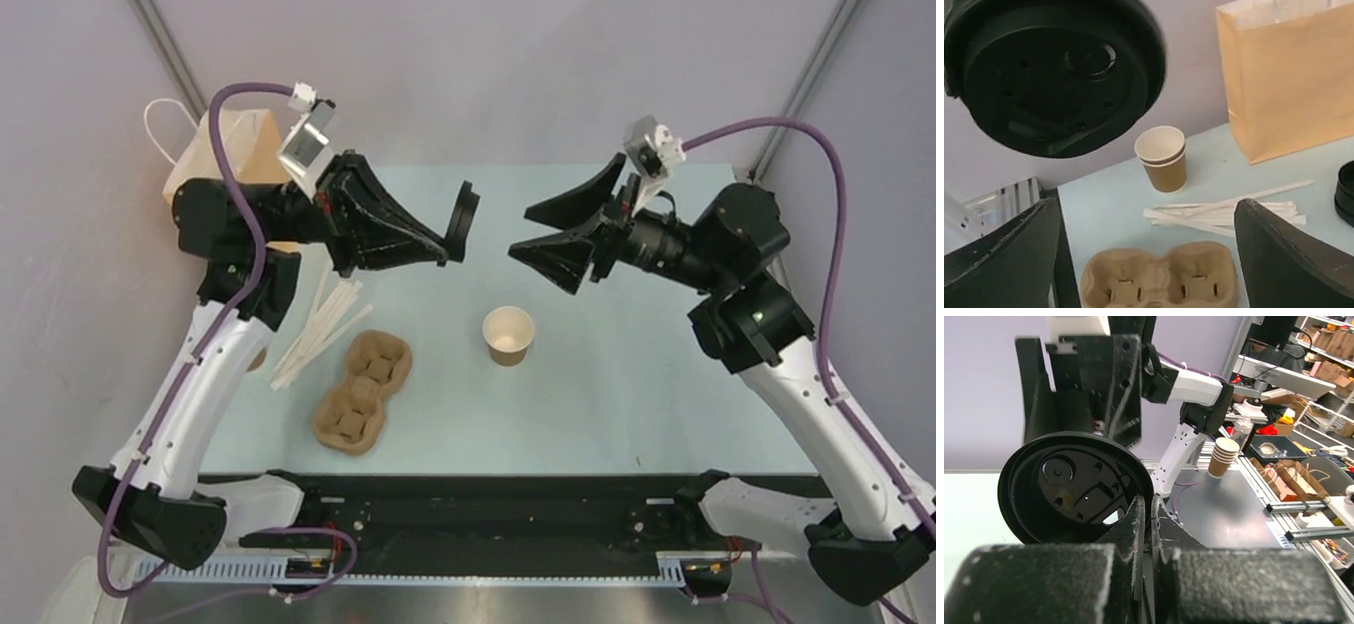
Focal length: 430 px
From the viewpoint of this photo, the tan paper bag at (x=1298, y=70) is 69.3 cm away.
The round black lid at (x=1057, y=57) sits 16.0 cm from the camera.
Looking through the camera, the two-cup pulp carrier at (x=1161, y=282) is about 57.8 cm away.
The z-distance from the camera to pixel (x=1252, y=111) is 73.6 cm.
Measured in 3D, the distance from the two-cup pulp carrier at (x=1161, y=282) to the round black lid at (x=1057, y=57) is 47.0 cm.
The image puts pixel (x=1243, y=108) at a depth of 74.3 cm.
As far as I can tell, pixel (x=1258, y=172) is 79.0 cm from the camera.
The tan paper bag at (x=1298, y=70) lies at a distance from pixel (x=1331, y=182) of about 20.3 cm.
